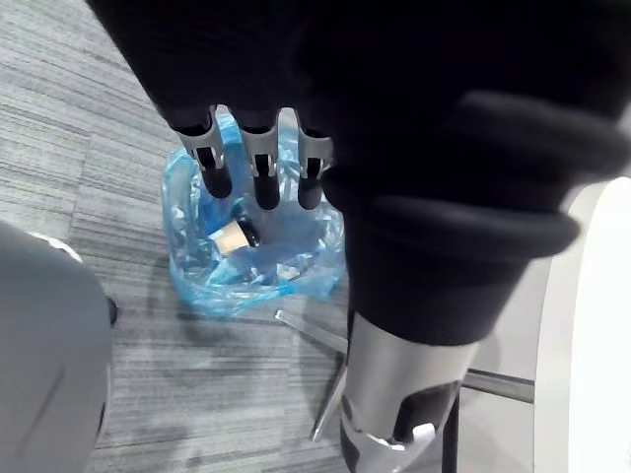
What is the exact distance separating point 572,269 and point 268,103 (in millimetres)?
283

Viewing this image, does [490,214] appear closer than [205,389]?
Yes

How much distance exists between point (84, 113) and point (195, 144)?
537 millimetres

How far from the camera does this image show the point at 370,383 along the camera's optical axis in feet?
0.25

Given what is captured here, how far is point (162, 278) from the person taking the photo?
0.56 meters

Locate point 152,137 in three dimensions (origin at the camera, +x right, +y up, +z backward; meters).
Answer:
(-0.321, 0.203, -0.560)

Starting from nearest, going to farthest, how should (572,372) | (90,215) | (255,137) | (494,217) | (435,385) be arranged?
(494,217) < (435,385) < (255,137) < (572,372) < (90,215)

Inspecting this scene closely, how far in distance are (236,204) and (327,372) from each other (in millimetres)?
480

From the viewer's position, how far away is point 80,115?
503 millimetres

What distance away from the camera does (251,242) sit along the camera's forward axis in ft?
1.93

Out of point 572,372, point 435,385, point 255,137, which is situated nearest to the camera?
point 435,385

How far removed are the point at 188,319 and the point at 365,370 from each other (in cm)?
58.2

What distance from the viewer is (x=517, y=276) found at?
6.1 centimetres

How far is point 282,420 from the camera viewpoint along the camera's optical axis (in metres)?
0.68

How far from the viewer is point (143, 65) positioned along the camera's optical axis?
0.07 metres

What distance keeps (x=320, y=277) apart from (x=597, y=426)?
0.30 metres

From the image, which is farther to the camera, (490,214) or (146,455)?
(146,455)

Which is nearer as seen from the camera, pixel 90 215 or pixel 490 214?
pixel 490 214

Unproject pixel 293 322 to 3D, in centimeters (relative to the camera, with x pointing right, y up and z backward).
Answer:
(-7.0, -18.2, -69.7)

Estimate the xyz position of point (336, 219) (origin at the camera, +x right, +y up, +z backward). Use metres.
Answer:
(0.021, 0.041, -0.463)

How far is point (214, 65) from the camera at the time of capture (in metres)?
0.07

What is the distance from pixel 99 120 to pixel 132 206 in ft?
0.51

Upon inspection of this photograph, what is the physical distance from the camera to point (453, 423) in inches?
35.32
